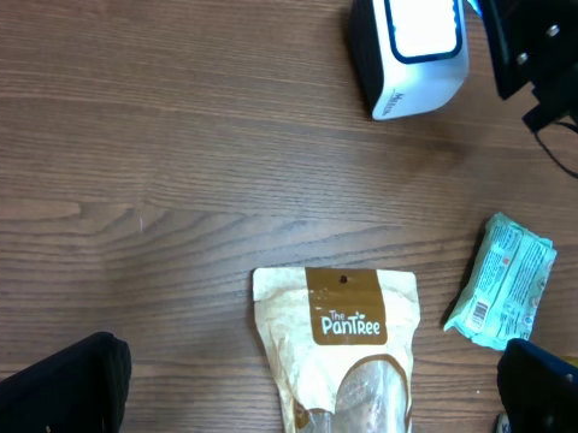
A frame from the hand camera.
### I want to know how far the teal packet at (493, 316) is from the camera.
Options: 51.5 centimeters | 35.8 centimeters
35.8 centimeters

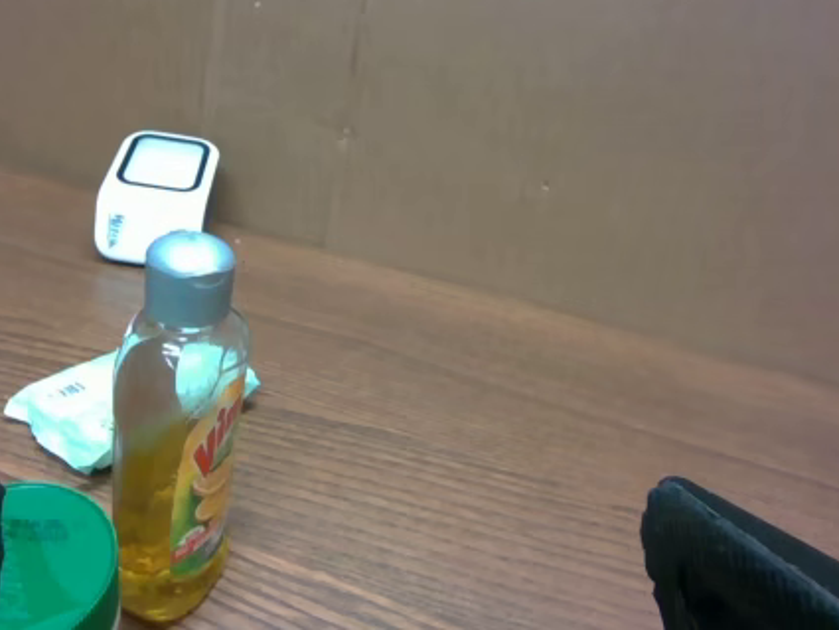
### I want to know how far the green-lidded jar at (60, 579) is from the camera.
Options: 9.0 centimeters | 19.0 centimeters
19.0 centimeters

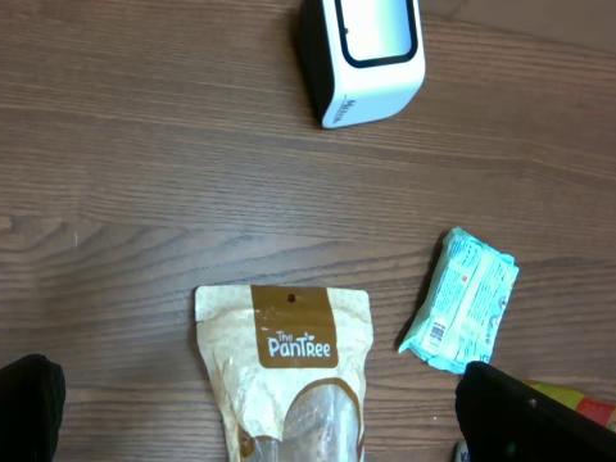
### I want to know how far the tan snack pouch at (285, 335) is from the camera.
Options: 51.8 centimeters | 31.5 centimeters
31.5 centimeters

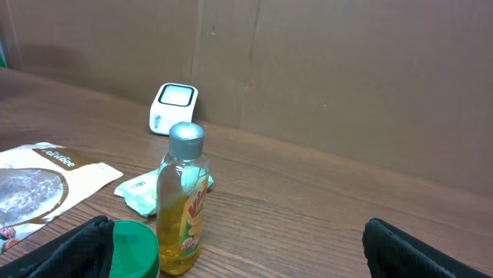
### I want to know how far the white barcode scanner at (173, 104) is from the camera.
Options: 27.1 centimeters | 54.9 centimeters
54.9 centimeters

